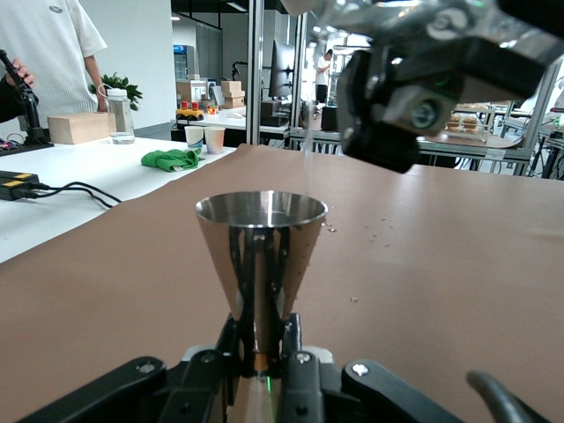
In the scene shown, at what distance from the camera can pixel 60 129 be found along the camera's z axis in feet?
3.999

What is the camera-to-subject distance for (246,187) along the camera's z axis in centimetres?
84.6

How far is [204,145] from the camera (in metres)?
1.252

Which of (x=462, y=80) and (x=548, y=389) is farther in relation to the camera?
(x=548, y=389)

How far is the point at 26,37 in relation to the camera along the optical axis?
1456 millimetres

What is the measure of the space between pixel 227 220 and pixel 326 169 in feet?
3.081

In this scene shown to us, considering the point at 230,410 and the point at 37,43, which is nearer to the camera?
the point at 230,410

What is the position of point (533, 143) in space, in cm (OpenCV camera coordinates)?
(117.6, -34.1, 160.0)

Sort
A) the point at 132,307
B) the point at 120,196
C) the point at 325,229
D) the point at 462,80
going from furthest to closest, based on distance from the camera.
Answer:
1. the point at 120,196
2. the point at 325,229
3. the point at 132,307
4. the point at 462,80

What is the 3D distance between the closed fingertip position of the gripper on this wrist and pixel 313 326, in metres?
0.233

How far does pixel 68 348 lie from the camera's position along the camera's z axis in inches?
13.08

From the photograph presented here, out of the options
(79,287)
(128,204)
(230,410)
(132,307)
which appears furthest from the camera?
(128,204)

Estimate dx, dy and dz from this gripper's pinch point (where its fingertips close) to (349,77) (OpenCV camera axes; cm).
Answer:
(5.2, -15.0, 5.4)

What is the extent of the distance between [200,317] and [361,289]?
21.2 cm

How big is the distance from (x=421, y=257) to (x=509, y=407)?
29.5 cm

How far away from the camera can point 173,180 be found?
2.858 feet

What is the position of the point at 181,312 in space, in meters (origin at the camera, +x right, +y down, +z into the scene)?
(-0.118, 0.112, 0.392)

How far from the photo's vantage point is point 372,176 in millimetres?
1004

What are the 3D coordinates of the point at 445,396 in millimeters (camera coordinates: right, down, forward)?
(145, 163, 306)

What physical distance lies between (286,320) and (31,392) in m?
0.281

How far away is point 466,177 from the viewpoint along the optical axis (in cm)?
106.4

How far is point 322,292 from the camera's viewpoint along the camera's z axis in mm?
446

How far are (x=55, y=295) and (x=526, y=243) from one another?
2.483 feet

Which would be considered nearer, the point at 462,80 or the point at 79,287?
the point at 462,80

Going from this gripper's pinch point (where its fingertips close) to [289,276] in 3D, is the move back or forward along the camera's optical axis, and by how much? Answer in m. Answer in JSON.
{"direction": "back", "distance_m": 0.043}

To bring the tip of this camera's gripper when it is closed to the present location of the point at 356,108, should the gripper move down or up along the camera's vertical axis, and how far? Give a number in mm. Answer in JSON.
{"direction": "up", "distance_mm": 128}

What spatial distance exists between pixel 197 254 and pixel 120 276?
4.40 inches
